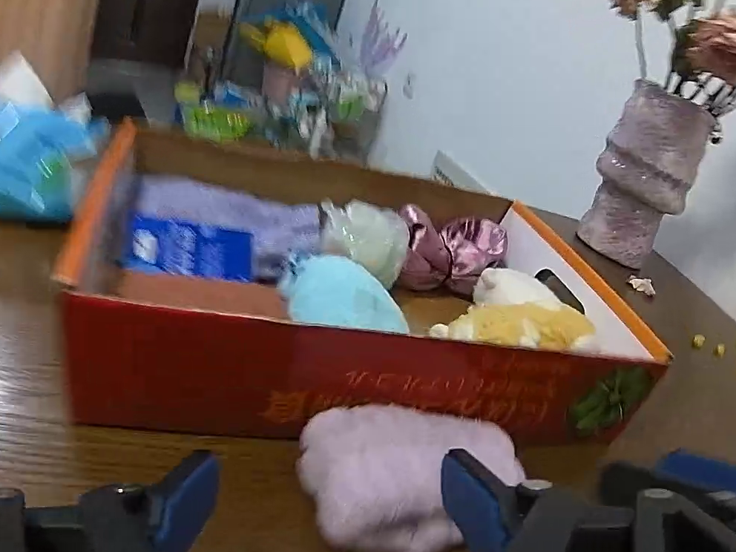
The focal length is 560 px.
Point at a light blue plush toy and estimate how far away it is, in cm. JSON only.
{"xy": [328, 289], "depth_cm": 28.3}
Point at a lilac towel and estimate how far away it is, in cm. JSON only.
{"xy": [369, 464], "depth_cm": 20.9}
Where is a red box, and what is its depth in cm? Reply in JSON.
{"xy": [142, 366], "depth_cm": 21.4}
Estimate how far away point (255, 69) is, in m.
2.809
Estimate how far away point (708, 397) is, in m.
0.428
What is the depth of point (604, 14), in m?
0.948
